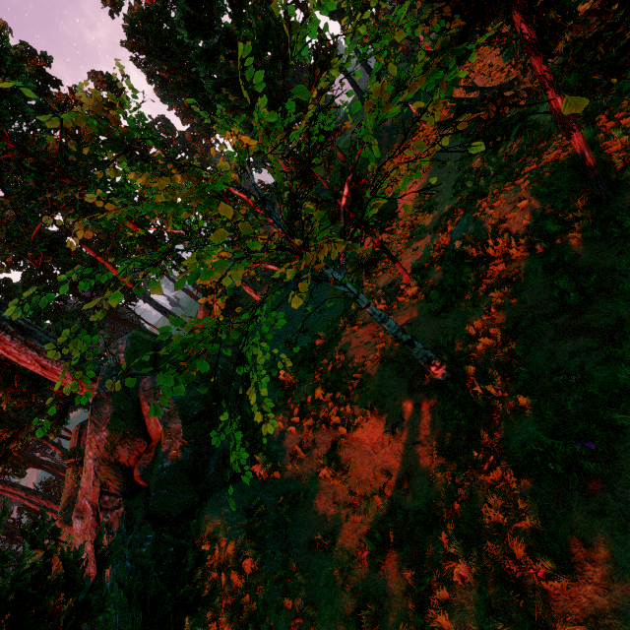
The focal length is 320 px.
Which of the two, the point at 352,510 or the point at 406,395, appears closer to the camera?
the point at 352,510

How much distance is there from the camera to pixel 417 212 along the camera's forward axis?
16719 millimetres

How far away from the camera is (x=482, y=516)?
4434 millimetres

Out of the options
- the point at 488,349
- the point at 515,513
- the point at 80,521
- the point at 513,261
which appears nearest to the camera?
the point at 515,513

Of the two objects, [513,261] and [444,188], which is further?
[444,188]

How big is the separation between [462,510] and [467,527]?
32cm

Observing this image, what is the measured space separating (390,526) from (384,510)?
0.38m

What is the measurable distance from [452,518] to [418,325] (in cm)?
489

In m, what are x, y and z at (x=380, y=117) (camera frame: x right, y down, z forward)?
(0.93, -2.81, 4.49)

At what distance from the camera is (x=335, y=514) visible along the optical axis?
684cm

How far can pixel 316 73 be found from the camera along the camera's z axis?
18.5 metres

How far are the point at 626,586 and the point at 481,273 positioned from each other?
600 cm

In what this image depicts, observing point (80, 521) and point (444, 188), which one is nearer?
point (80, 521)

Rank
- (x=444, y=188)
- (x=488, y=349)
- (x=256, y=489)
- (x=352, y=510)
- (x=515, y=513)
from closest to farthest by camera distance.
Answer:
(x=515, y=513), (x=488, y=349), (x=352, y=510), (x=256, y=489), (x=444, y=188)

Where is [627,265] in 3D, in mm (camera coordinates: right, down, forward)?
(4976, -792, 5016)

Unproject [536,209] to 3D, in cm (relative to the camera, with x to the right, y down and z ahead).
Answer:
(499, -238, 708)

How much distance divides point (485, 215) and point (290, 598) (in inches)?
384

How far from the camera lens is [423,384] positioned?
282 inches

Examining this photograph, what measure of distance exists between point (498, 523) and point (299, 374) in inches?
296

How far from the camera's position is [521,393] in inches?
191

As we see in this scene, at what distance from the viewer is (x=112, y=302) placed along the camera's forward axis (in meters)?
2.72

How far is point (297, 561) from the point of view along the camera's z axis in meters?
6.36

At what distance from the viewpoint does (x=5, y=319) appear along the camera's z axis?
1205 cm
